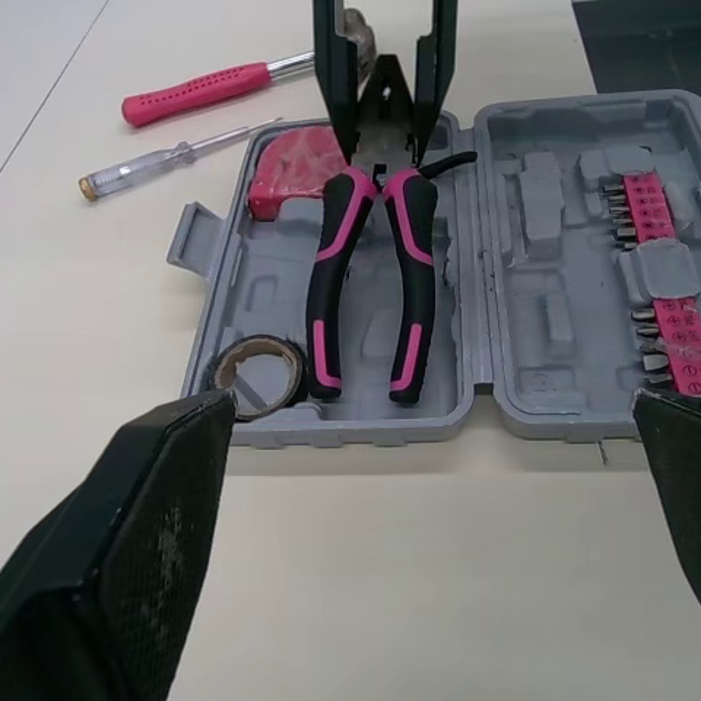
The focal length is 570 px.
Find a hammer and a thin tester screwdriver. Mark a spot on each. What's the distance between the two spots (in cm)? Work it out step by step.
Hammer: at (203, 91), depth ≈ 38.3 cm
Thin tester screwdriver: at (136, 171), depth ≈ 34.9 cm
Offset across the image ≈ 7.2 cm
Depth offset = 38.3 - 34.9 = 3.4 cm
Straight-line distance = √(offset across the image² + depth offset²) = √(7.2² + 3.4²) = 8.0 cm
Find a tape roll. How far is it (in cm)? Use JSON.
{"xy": [224, 376], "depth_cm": 24.5}
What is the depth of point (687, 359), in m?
0.22
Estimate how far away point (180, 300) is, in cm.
29.6
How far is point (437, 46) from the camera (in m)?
0.23
